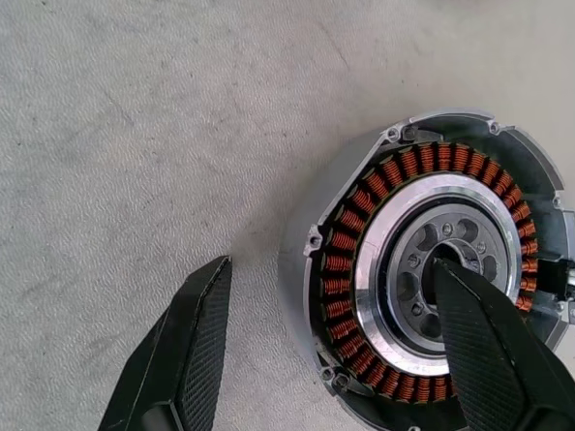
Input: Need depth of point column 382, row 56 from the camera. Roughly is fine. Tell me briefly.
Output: The depth is 5 inches.
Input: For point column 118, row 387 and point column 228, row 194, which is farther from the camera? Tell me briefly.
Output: Point column 228, row 194 is the farther one.
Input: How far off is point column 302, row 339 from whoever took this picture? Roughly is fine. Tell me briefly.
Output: Depth: 4 inches.
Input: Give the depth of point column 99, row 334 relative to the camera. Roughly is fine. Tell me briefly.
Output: The depth is 4 inches.
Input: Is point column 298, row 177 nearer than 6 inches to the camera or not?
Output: Yes
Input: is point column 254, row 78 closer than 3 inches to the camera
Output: No
